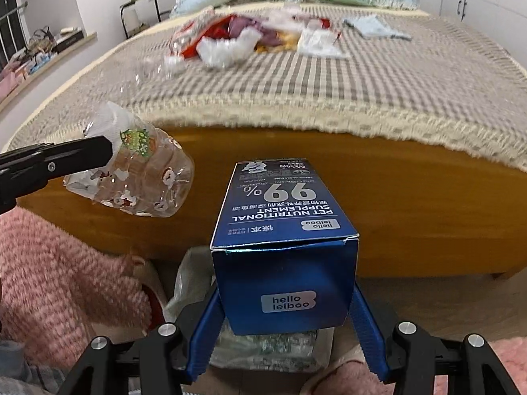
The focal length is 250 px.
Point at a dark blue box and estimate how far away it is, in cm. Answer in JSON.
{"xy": [284, 242], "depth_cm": 9.3}
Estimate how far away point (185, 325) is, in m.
0.078
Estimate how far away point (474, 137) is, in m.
0.192
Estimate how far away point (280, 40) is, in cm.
32.2
